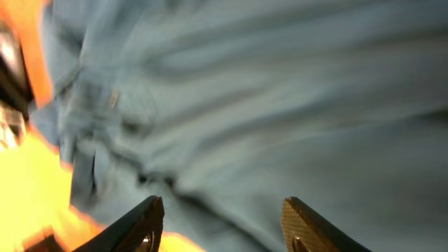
fingertip-to-cloth at 236,104 lateral offset:
0.010 metres right
the cloth at 236,104 depth from viewpoint:
0.164 metres
gripper line to the cloth at 236,104, vertical (wrist cam):
0.016 metres up
